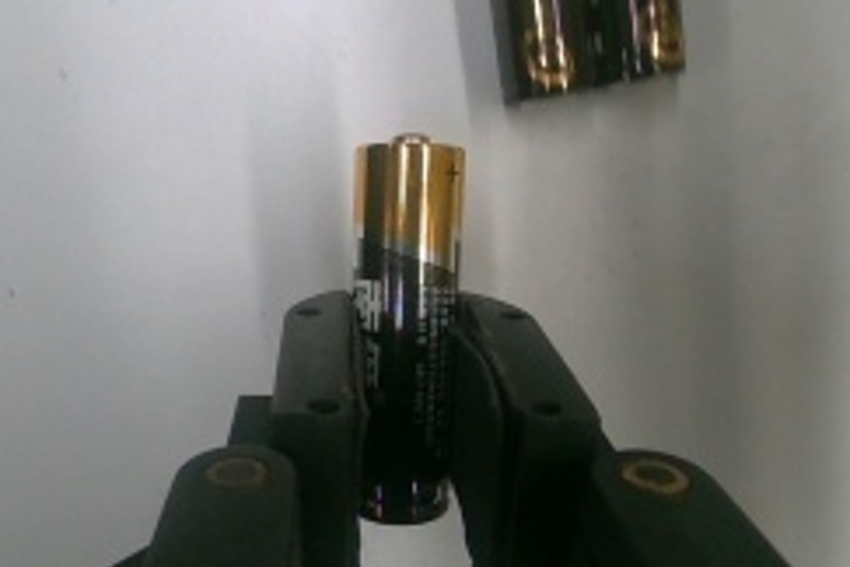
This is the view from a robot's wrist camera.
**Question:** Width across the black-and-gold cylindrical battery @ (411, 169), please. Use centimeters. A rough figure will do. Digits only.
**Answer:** 1

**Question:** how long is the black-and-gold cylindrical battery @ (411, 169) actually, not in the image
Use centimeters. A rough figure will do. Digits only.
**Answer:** 5

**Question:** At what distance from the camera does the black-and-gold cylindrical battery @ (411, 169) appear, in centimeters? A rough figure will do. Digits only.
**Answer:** 10

